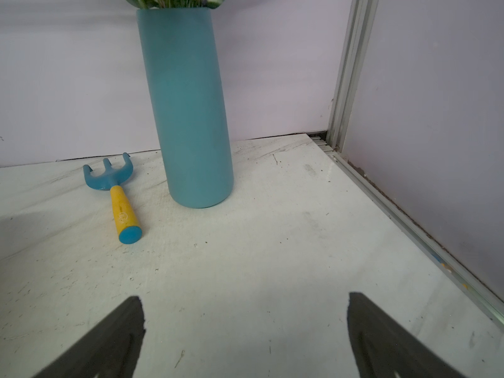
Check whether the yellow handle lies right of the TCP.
no
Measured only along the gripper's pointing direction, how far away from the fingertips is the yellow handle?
about 15 cm
